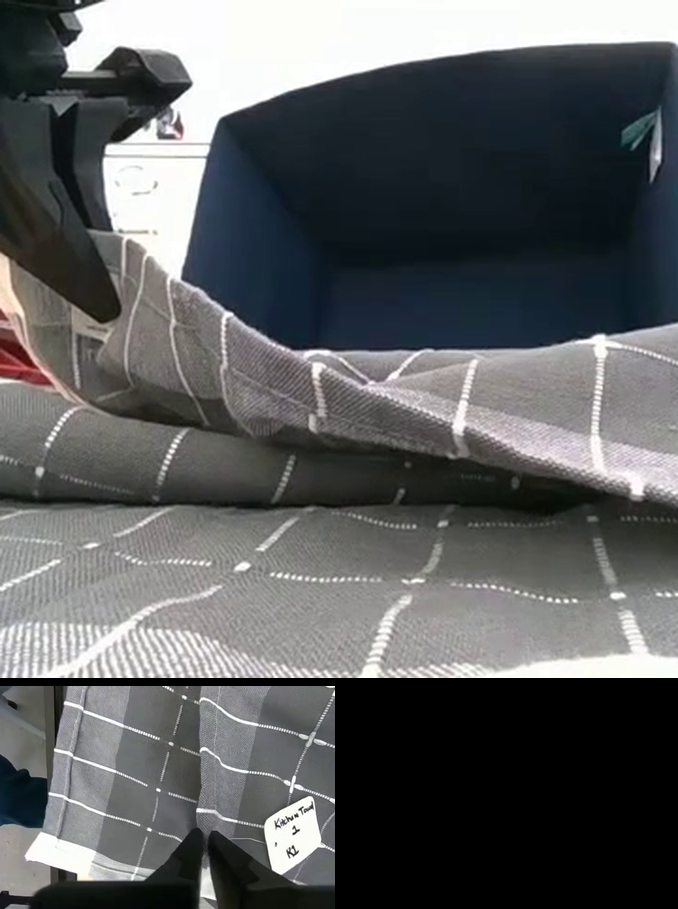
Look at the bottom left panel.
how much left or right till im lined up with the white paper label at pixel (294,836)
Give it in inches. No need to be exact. 3 inches to the right
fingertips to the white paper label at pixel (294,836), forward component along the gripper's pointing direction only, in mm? 33 millimetres
